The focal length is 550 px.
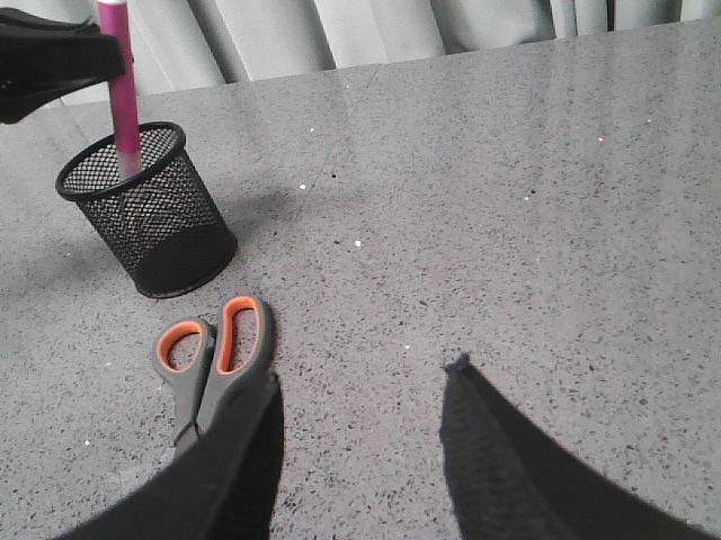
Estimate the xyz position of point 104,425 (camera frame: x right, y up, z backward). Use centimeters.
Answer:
(-15.3, -9.8, -32.6)

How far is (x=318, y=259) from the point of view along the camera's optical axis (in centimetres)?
39.4

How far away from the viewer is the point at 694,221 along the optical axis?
12.97 inches

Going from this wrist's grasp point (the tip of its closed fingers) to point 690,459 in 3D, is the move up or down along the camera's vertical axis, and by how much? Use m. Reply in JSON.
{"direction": "down", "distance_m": 0.052}

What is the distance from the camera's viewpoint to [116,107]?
0.346m

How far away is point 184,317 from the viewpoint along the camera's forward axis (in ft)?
1.237

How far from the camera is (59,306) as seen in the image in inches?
16.87

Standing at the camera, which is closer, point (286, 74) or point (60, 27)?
point (60, 27)

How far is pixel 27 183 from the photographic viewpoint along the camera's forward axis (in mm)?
627

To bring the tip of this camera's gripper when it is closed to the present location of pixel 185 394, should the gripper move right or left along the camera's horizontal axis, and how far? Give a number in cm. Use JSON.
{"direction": "left", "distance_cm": 10.4}

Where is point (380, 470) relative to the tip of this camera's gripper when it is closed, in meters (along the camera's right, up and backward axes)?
(0.007, -0.068, -0.143)

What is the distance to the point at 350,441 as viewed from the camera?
0.906ft

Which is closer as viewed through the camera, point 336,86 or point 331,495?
point 331,495

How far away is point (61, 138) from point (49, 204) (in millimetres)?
172

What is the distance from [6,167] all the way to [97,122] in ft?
0.392

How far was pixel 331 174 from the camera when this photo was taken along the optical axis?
0.476 metres

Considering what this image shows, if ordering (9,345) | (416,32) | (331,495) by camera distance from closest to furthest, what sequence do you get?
(331,495) < (9,345) < (416,32)

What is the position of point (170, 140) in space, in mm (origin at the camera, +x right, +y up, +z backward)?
(-138, 84, -393)

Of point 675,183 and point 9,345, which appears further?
point 9,345

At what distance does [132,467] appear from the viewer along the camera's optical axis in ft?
0.979

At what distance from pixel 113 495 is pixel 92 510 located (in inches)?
0.44

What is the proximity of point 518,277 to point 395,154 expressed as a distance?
18.7cm

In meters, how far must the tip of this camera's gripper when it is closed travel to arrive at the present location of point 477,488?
0.033

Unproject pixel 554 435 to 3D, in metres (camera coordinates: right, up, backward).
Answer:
(0.086, -0.081, -0.252)

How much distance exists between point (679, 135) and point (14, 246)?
570 millimetres

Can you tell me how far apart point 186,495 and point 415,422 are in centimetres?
21.6

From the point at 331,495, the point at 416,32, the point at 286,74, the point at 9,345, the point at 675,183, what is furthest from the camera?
the point at 286,74
